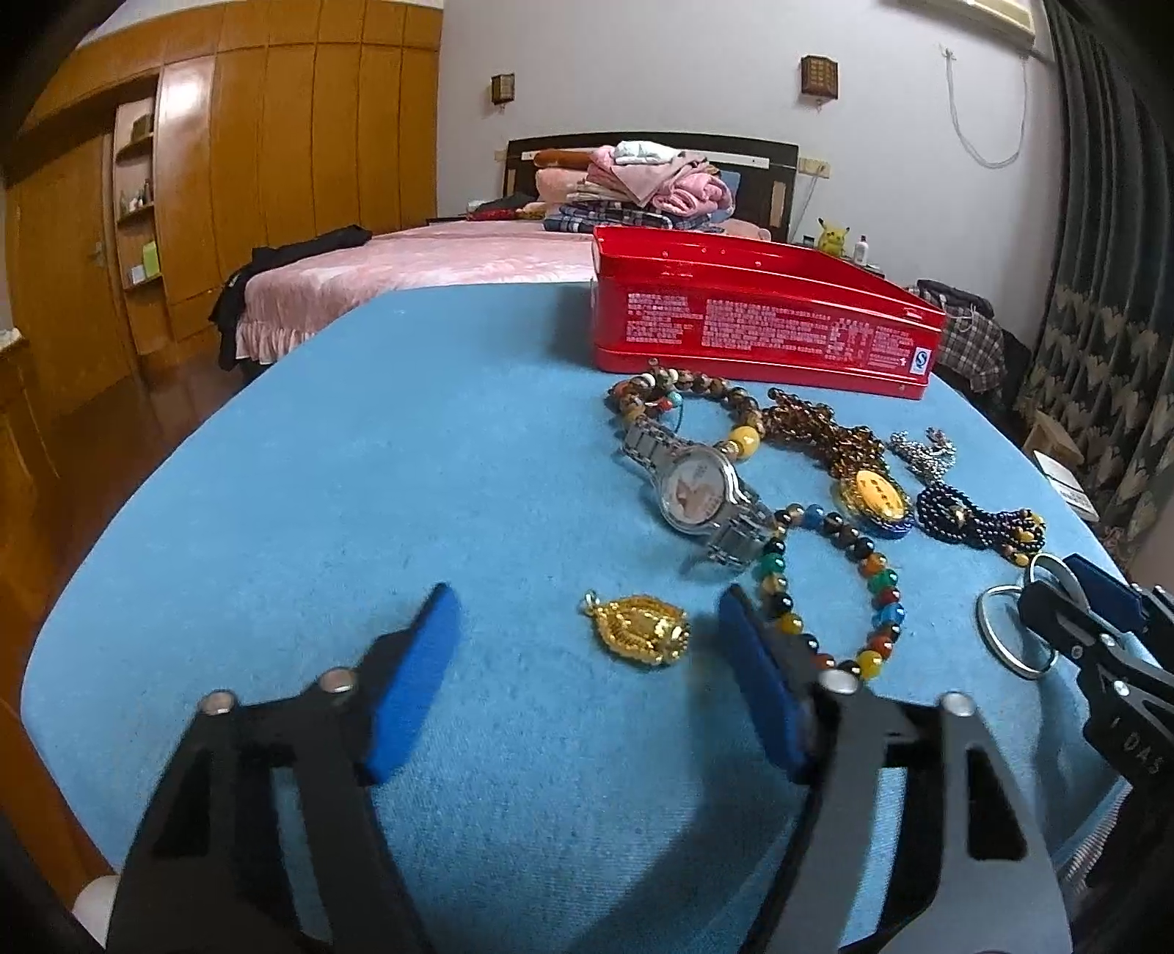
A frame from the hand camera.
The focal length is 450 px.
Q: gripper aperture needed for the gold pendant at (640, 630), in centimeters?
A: 2.6cm
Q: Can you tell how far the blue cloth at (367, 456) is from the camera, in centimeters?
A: 18.1cm
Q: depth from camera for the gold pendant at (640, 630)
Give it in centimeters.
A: 11.2cm
